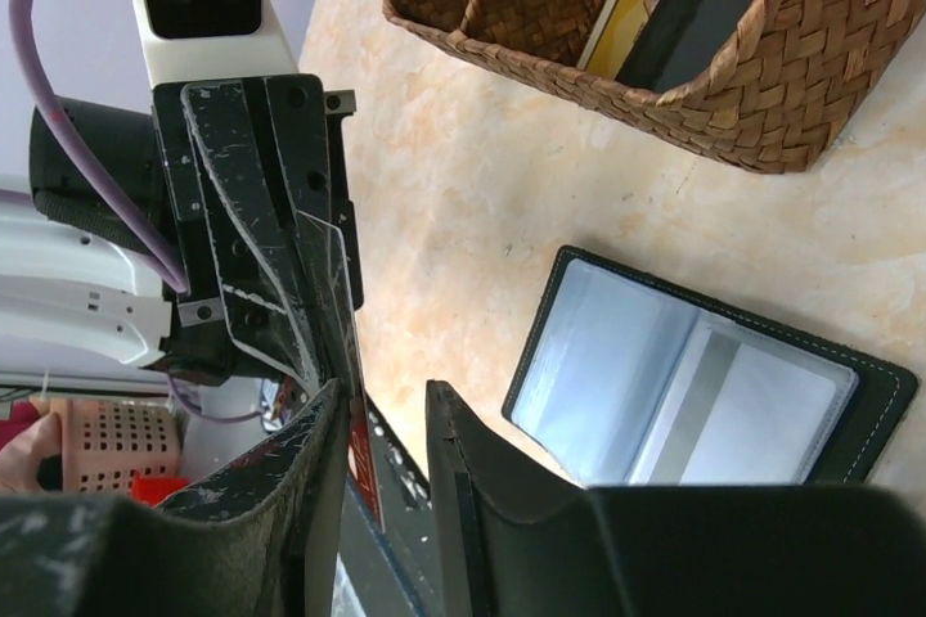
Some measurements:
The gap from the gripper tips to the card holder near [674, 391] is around 14.8 cm.
